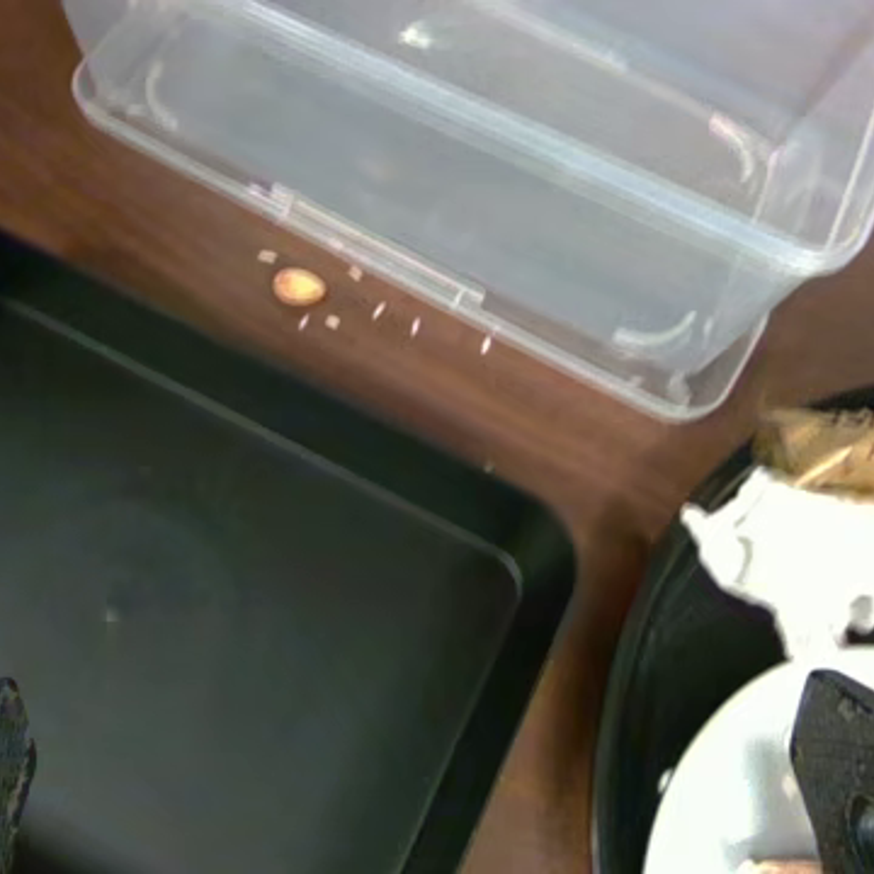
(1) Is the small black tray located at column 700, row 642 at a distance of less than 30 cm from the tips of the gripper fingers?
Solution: yes
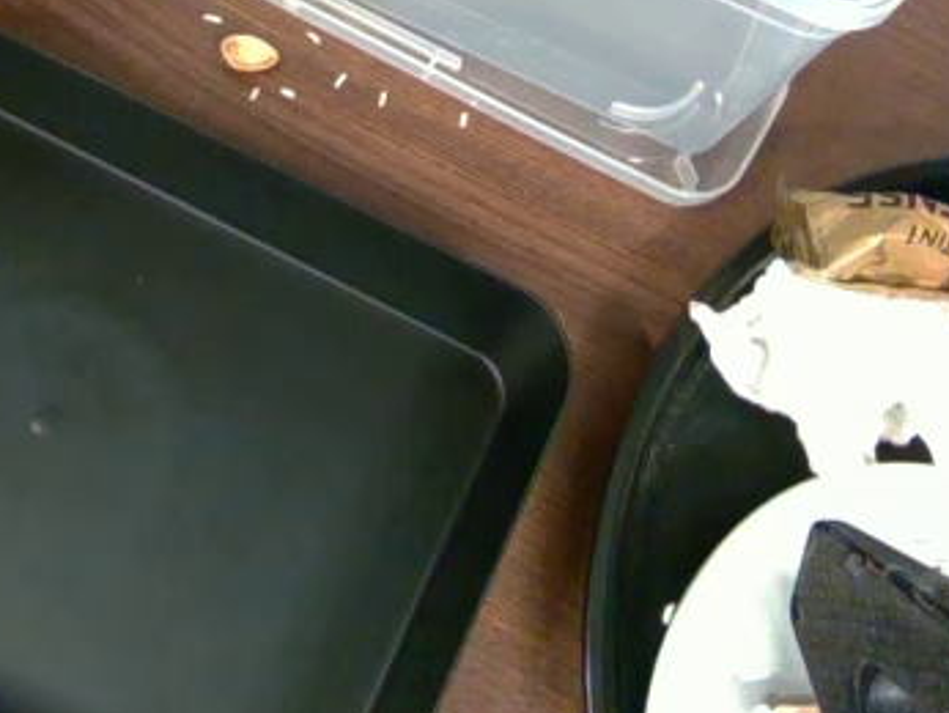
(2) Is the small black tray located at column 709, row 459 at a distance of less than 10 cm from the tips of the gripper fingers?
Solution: no
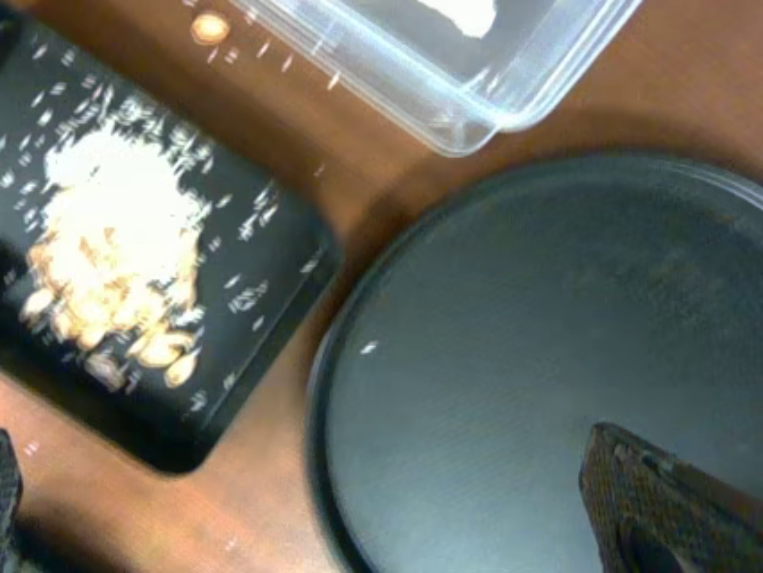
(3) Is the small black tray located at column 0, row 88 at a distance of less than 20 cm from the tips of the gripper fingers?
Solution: no
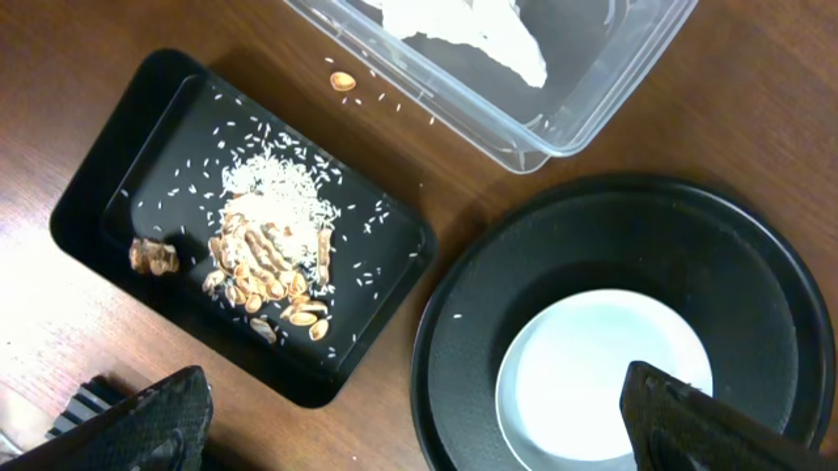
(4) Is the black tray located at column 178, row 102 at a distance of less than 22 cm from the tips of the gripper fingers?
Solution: no
